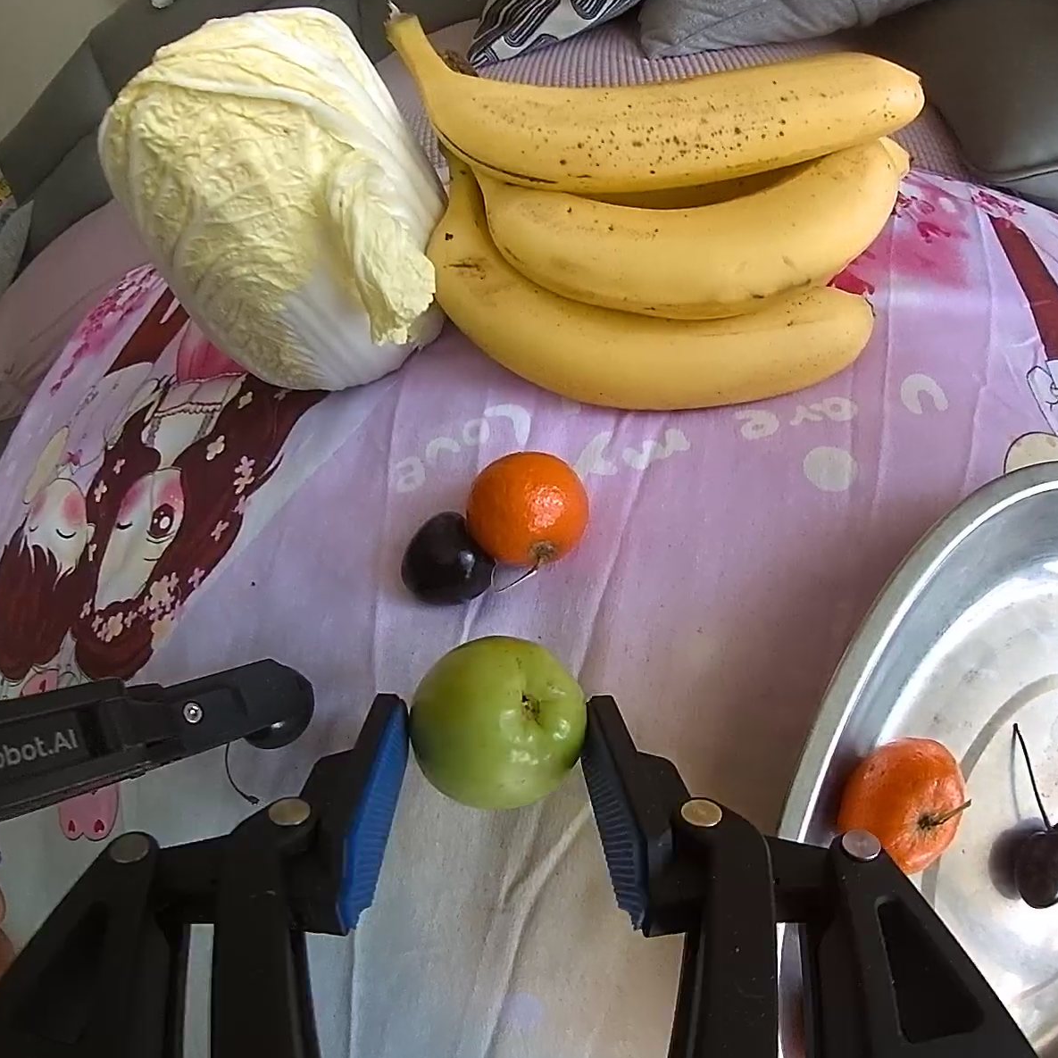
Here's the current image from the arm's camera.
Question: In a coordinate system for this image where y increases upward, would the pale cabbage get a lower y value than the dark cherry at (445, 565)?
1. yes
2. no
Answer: 2

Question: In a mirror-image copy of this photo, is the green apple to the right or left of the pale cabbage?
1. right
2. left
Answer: 2

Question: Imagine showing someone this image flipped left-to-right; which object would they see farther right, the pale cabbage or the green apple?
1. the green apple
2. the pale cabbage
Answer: 2

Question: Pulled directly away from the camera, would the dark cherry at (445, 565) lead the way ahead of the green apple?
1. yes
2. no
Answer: 1

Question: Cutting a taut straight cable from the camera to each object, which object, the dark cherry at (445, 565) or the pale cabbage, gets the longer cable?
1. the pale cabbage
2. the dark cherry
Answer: 2

